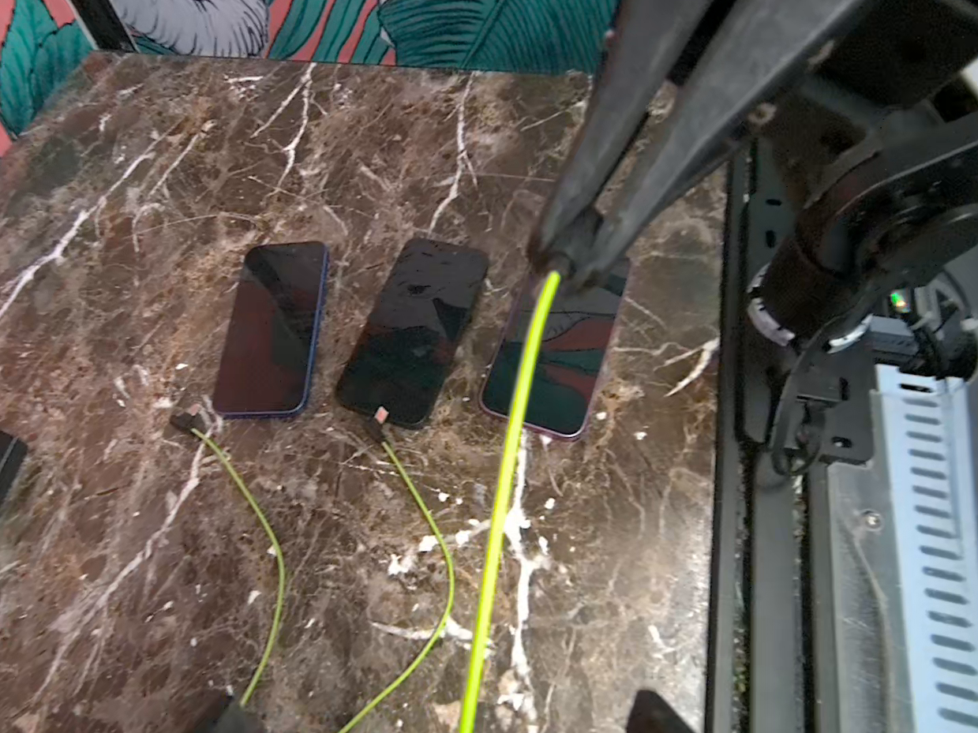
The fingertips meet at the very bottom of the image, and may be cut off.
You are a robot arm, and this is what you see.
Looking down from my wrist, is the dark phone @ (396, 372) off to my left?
Yes.

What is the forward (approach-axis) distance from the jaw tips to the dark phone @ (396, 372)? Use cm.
The dark phone @ (396, 372): 28.7 centimeters.

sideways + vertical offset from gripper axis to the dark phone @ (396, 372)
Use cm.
Shift 2.6 centimeters left and 5.4 centimeters down.

